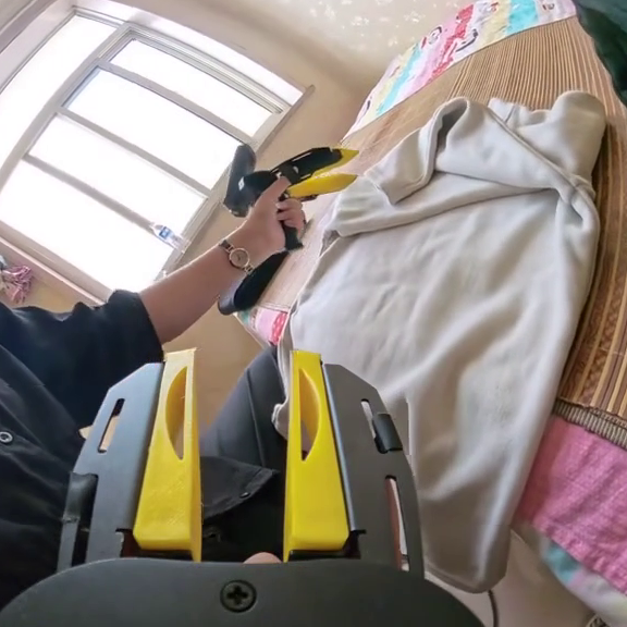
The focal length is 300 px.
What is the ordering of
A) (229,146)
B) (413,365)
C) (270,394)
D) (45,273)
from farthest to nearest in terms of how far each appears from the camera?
(229,146) > (45,273) > (270,394) > (413,365)

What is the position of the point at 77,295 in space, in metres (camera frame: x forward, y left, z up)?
(1.567, 1.495, 0.170)

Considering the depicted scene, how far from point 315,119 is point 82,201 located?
1.741m

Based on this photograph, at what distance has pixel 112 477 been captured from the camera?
0.182 ft

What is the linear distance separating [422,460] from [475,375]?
0.089 m

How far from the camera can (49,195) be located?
154.3 cm

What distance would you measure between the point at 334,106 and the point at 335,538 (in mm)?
2517

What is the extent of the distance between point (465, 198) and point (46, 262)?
2.297 metres

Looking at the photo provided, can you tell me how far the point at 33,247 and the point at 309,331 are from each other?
2146 millimetres

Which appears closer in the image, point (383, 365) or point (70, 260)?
point (383, 365)

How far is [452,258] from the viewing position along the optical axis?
0.352 meters

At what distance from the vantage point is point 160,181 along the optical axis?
1.868m

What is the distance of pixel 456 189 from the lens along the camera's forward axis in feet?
1.329

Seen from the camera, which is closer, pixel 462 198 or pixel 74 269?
pixel 462 198

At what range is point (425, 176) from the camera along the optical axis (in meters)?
0.499

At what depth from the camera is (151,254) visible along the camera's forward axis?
6.088 feet

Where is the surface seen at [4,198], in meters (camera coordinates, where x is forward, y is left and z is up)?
(1.374, 2.134, 0.978)

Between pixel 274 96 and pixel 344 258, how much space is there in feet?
7.103

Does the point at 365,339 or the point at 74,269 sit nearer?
the point at 365,339

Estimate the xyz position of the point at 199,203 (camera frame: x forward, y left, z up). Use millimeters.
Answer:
(1970, 756, 796)

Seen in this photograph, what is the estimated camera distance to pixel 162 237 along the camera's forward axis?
5.917 feet

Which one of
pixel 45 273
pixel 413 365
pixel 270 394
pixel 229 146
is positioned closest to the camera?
pixel 413 365

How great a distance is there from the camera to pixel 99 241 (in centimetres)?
171.7
